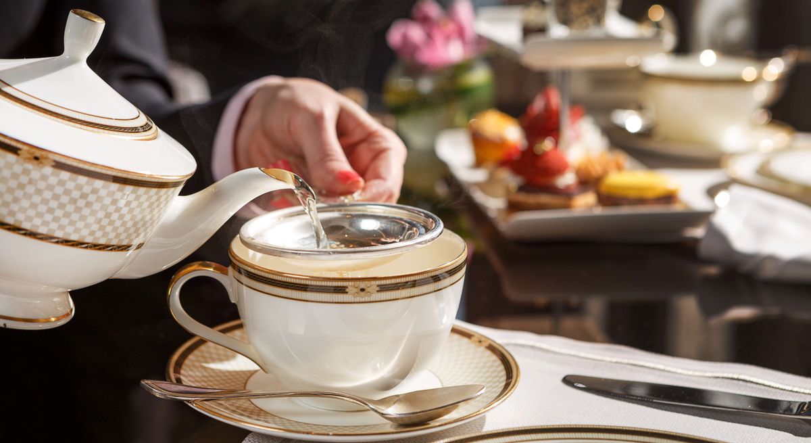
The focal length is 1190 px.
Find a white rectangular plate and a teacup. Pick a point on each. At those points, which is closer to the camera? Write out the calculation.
White rectangular plate: pixel (588, 218), depth ≈ 78.0 cm
Teacup: pixel (339, 299), depth ≈ 46.2 cm
Comparison: 46.2 < 78.0
Closer to the camera: teacup
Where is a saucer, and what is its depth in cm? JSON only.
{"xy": [334, 425], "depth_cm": 47.0}
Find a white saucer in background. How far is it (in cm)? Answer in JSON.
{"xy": [699, 150], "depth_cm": 102.5}
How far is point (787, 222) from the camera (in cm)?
74.8
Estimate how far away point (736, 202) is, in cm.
77.3
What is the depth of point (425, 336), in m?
0.485
